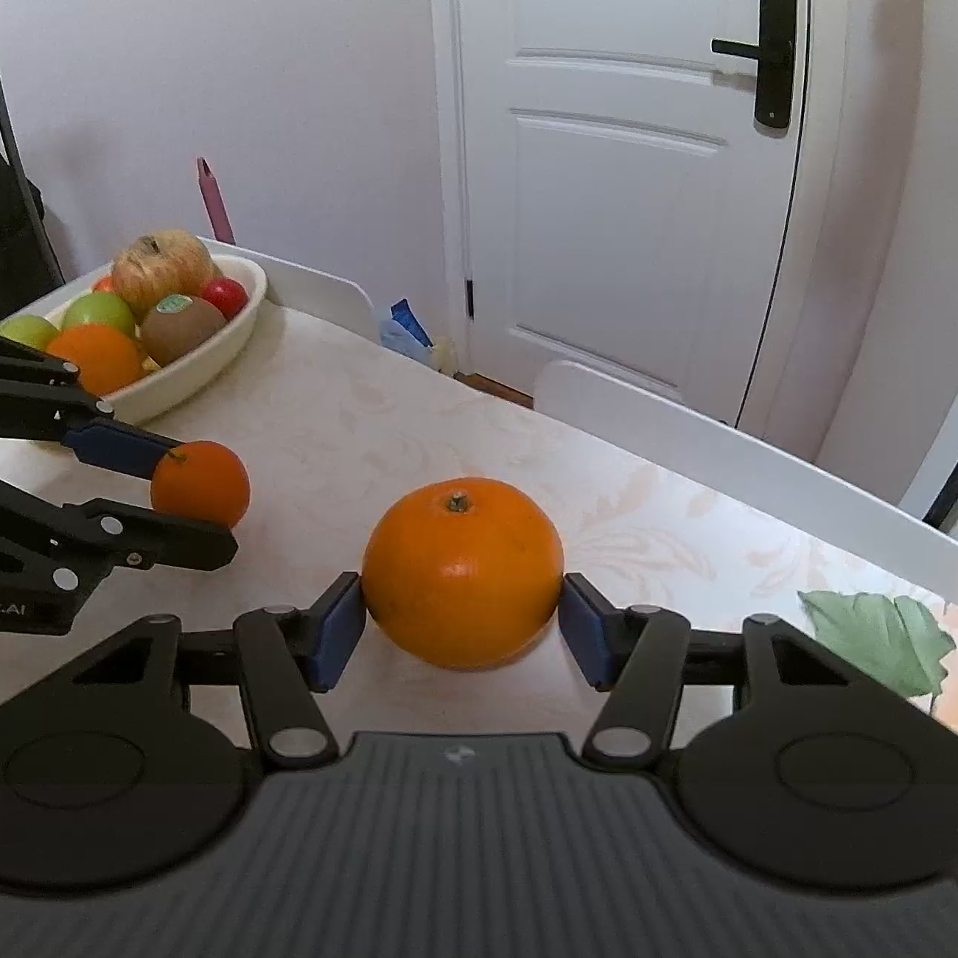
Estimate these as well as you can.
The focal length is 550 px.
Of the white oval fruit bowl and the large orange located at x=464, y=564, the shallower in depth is the large orange.
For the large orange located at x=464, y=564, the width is 4.8 centimetres.
